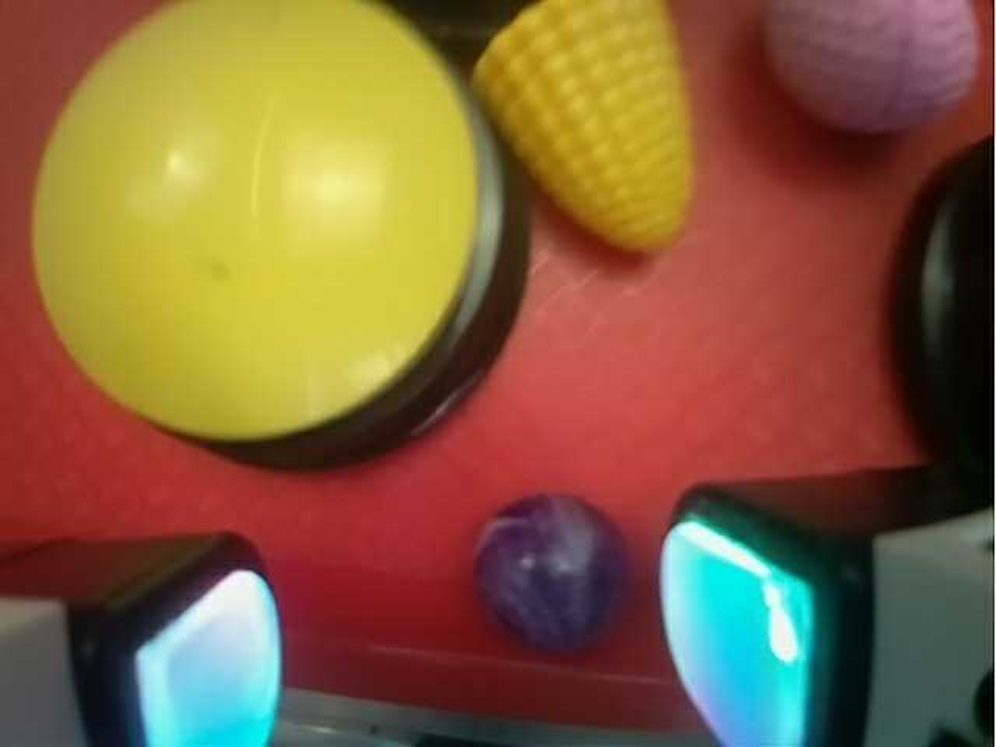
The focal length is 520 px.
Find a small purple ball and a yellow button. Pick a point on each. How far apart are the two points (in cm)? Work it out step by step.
Small purple ball: at (551, 570), depth: about 7.8 cm
Yellow button: at (256, 210), depth: about 6.7 cm
Difference across the image: about 6.6 cm
Depth difference = 7.8 - 6.7 = 1.1 cm
Total distance = sqrt(difference across the image^2 + depth difference^2) = sqrt(6.6^2 + 1.1^2) = 6.7 cm
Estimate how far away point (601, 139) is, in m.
0.079
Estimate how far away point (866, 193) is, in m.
0.098
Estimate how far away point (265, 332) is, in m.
0.069
